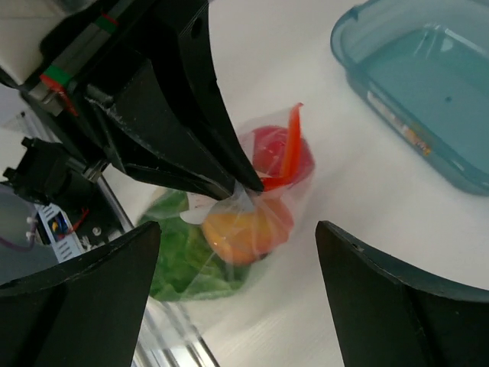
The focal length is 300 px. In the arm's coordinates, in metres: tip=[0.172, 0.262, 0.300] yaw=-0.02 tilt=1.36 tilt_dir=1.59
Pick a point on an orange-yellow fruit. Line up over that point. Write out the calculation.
Orange-yellow fruit: pixel (241, 229)
Where the gripper would land: (257, 259)
Error right in the image ≈ -0.007 m
Error up in the image ≈ 0.014 m
Image right, in the arm's axes = (cos(yaw), sin(yaw)) = (cos(-0.02), sin(-0.02)) = (1.000, -0.020)
Image up, in the arm's axes = (-sin(yaw), cos(yaw)) = (0.020, 1.000)
Move = error right × image right + error up × image up = -0.007 × (1.000, -0.020) + 0.014 × (0.020, 1.000) = (-0.007, 0.014) m
Target = tip + move = (0.172, 0.262) + (-0.007, 0.014) = (0.165, 0.276) m
Length of the move = √((-0.007)² + 0.014²) = 0.016 m
Lined up before the move (within 0.02 m)? 0.016 < 0.02, so yes
